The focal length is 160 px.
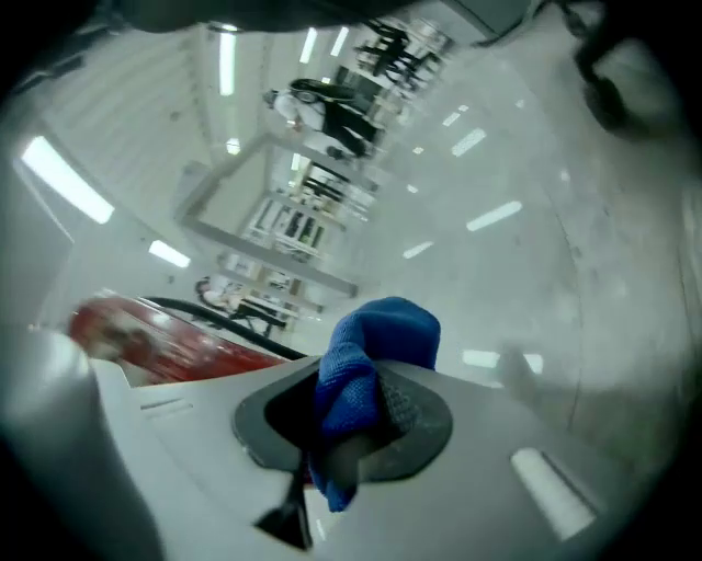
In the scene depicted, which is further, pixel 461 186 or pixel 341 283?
pixel 341 283

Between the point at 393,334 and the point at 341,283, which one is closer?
the point at 393,334

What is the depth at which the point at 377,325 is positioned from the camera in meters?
0.105

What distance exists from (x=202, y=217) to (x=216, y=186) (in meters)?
0.139

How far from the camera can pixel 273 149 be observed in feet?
2.731

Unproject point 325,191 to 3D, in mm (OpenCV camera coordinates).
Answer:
(-405, -1469, 2577)

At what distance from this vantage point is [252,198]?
3.313 ft

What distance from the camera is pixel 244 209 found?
0.952 meters

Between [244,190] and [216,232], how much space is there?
0.503m

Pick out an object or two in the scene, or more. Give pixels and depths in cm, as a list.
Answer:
- cloth (378, 328): 10.5 cm

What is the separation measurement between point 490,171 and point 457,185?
8.8 cm

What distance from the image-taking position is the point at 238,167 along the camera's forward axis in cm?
59.8

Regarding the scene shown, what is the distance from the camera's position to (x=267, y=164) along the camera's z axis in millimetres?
907

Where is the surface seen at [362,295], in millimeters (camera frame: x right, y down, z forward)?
(48, 60, 608)

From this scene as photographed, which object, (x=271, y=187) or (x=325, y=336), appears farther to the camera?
(x=271, y=187)

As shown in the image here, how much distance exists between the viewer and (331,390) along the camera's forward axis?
0.072 meters

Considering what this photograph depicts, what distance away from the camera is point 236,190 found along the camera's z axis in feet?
2.341

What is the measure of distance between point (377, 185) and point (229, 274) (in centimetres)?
105.6
